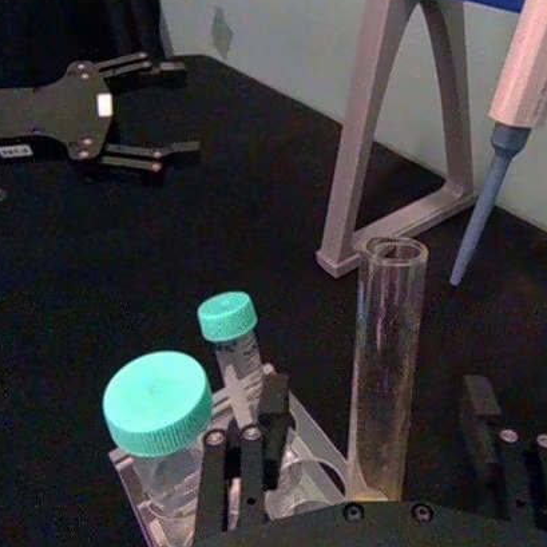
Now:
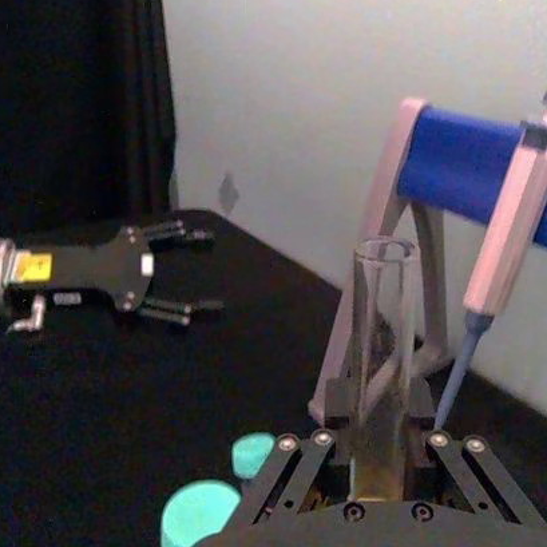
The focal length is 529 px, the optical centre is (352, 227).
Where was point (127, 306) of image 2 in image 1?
[84, 155]
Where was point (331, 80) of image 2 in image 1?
out of view
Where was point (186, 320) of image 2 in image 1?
[157, 166]
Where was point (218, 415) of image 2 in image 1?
[219, 270]
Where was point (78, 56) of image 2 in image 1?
out of view
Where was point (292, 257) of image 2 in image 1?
[297, 98]
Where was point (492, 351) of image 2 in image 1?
[524, 182]
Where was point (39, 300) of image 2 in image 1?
out of view
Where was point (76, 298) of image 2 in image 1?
[25, 150]
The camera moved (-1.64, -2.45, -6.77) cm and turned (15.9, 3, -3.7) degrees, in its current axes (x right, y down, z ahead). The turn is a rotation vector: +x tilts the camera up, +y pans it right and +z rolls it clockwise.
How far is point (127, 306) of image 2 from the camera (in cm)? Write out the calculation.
In image 1: (84, 155)
Lens distortion: small
With the camera's turn undone = (84, 155) rotated by (-15.9, -3, 3.7) degrees = (50, 284)
Disparity in x = 50 - 127 = -77 px
Pixels from centre = 50 - 352 = -302 px
Depth = (focal length * move right - pixels from centre * move ahead) / disparity = (529 * (-1.64) - (-302) * (-6.77)) / (-77) = (-867.56 - 2044.54) / (-77) = -2912.1 / (-77) = 37.8 cm
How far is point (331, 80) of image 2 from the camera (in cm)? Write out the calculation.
In image 1: out of view, so can't triangulate
Depth by eye: about 63.3 cm
